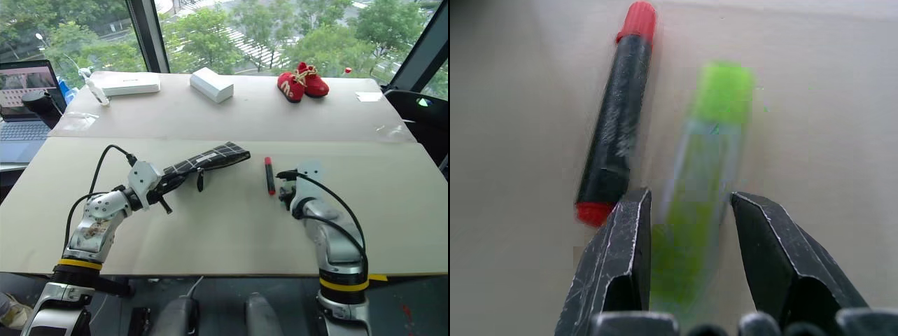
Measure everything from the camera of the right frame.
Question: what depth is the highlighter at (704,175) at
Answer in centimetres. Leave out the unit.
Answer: 10.5

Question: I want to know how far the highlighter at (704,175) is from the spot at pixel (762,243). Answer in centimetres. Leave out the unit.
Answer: 3.9

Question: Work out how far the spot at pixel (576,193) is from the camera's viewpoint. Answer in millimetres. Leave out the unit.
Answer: 110

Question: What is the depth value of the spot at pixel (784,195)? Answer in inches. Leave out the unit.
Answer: 4.2

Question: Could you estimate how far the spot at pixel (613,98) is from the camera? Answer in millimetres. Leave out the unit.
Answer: 116

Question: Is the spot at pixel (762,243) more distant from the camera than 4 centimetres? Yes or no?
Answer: yes

